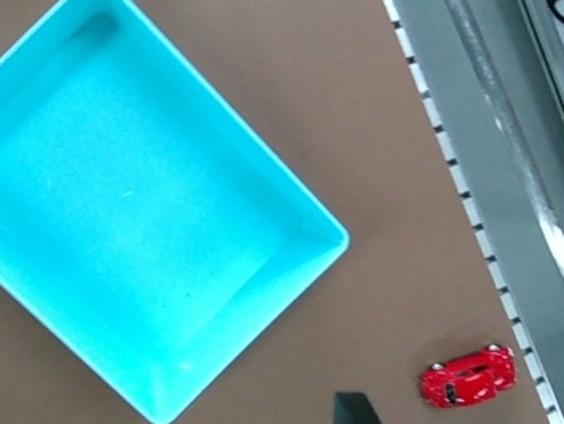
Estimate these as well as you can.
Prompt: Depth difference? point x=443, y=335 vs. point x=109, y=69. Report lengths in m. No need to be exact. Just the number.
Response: 0.14

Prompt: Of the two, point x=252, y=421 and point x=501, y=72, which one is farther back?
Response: point x=501, y=72

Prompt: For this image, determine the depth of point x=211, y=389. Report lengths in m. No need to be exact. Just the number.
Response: 0.66

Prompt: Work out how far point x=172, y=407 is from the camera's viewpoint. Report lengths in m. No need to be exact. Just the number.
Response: 0.55

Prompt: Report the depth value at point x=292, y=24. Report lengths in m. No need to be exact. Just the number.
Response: 0.62

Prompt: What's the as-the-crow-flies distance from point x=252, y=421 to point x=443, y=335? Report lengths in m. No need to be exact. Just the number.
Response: 0.23

